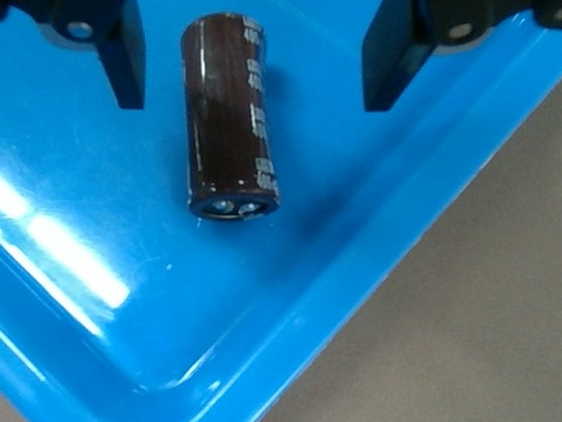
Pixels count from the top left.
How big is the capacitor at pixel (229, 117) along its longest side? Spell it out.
Sixty-five millimetres.

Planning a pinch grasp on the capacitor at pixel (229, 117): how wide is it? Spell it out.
Twenty-four millimetres.

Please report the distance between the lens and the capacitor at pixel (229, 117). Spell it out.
One hundred sixty-two millimetres.

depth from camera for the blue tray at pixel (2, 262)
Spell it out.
One hundred eighty-six millimetres.

